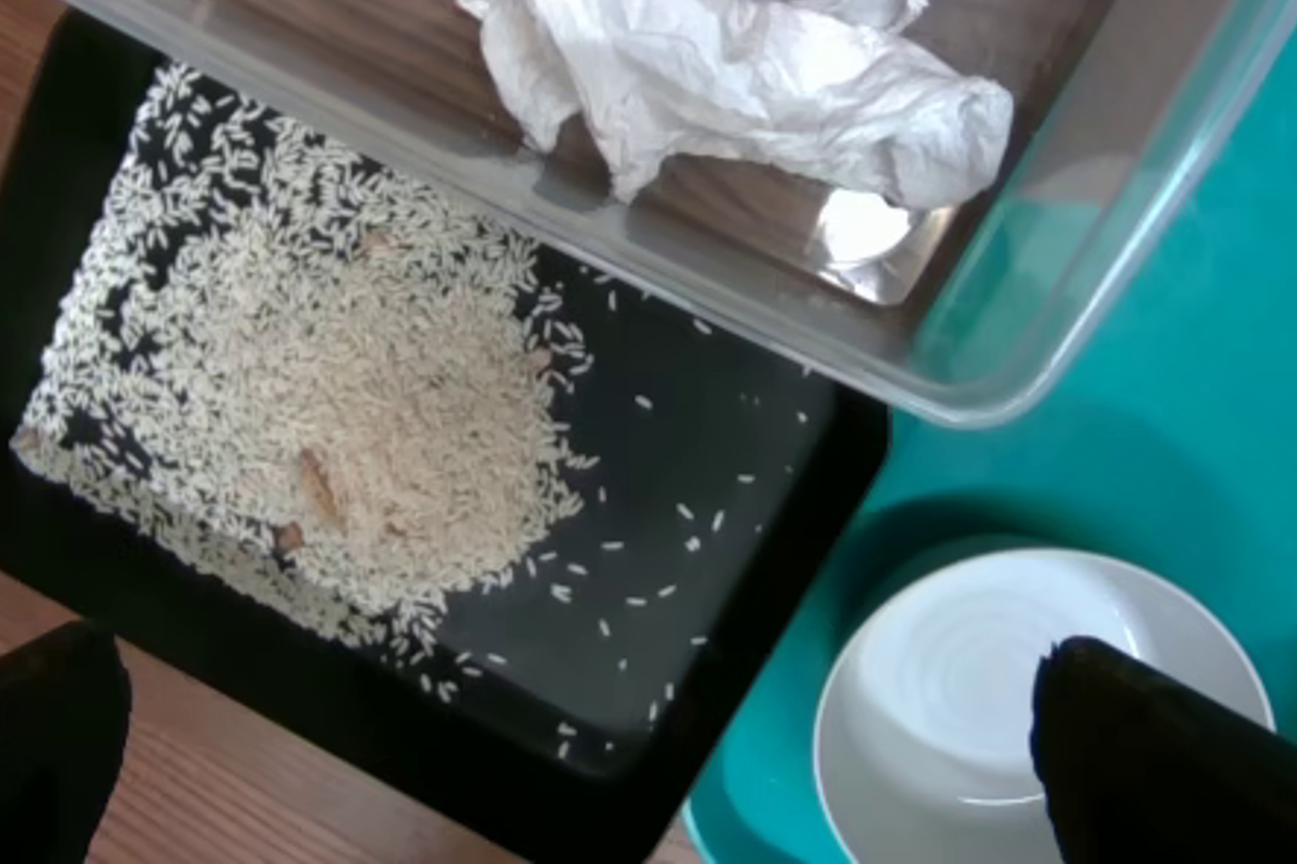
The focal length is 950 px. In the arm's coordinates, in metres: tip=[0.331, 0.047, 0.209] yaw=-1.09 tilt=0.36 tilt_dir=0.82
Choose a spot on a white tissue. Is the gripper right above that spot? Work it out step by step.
White tissue: pixel (742, 60)
Going straight down, the gripper lands at: (666, 365)
Offset right in the picture ≈ 0.020 m
Offset up in the picture ≈ 0.086 m
Picture right, in the arm's axes = (cos(yaw), sin(yaw)) = (cos(-1.09), sin(-1.09)) = (0.462, -0.887)
Picture up, in the arm's axes = (-sin(yaw), cos(yaw)) = (0.887, 0.462)
Move = offset right × picture right + offset up × picture up = 0.020 × (0.462, -0.887) + 0.086 × (0.887, 0.462) = (0.086, 0.022) m
Goal = tip + move = (0.331, 0.047) + (0.086, 0.022) = (0.417, 0.069) m
Length of the move = √(0.086² + 0.022²) = 0.089 m
Lined up (within 0.02 m)? 0.089 ≥ 0.02, so no
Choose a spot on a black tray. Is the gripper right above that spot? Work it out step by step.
Black tray: pixel (587, 806)
Going straight down, the gripper lands at: (666, 365)
Offset right in the picture ≈ -0.023 m
Offset up in the picture ≈ -0.153 m
Picture right, in the arm's axes = (cos(yaw), sin(yaw)) = (cos(-1.09), sin(-1.09)) = (0.462, -0.887)
Picture up, in the arm's axes = (-sin(yaw), cos(yaw)) = (0.887, 0.462)
Move = offset right × picture right + offset up × picture up = -0.023 × (0.462, -0.887) + (-0.153) × (0.887, 0.462) = (-0.146, -0.050) m
Goal = tip + move = (0.331, 0.047) + (-0.146, -0.050) = (0.185, -0.003) m
Length of the move = √((-0.146)² + (-0.050)²) = 0.154 m
Lined up (within 0.02 m)? 0.154 ≥ 0.02, so no
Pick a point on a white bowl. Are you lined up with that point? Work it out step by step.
White bowl: pixel (929, 792)
Going straight down, the gripper lands at: (666, 365)
Offset right in the picture ≈ 0.090 m
Offset up in the picture ≈ -0.139 m
Picture right, in the arm's axes = (cos(yaw), sin(yaw)) = (cos(-1.09), sin(-1.09)) = (0.462, -0.887)
Picture up, in the arm's axes = (-sin(yaw), cos(yaw)) = (0.887, 0.462)
Move = offset right × picture right + offset up × picture up = 0.090 × (0.462, -0.887) + (-0.139) × (0.887, 0.462) = (-0.082, -0.144) m
Goal = tip + move = (0.331, 0.047) + (-0.082, -0.144) = (0.249, -0.097) m
Length of the move = √((-0.082)² + (-0.144)²) = 0.166 m
Lined up (within 0.02 m)? 0.166 ≥ 0.02, so no
